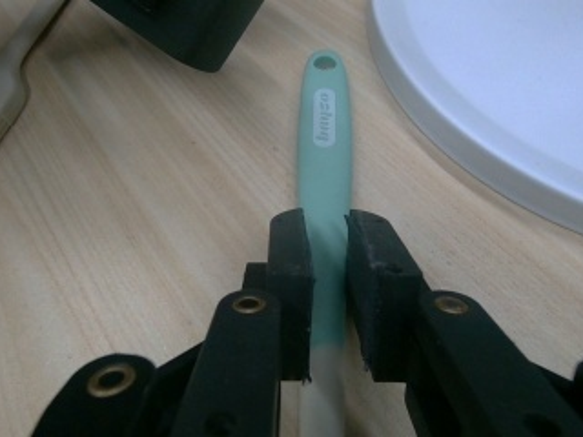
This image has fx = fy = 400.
Check which of the spot at (352, 86) and the spot at (507, 252) is farther from the camera.
the spot at (352, 86)
what depth is the spot at (245, 244) at
119 millimetres
Between the spot at (66, 386) and the spot at (245, 244), how far is it?
70 millimetres
How much larger is the depth of the spot at (108, 33) than that of the spot at (281, 201)?
42 millimetres
For this image, determine the depth of the spot at (66, 386).
53 millimetres
If I'm looking through this camera, how far away is the spot at (332, 42)?
157 millimetres
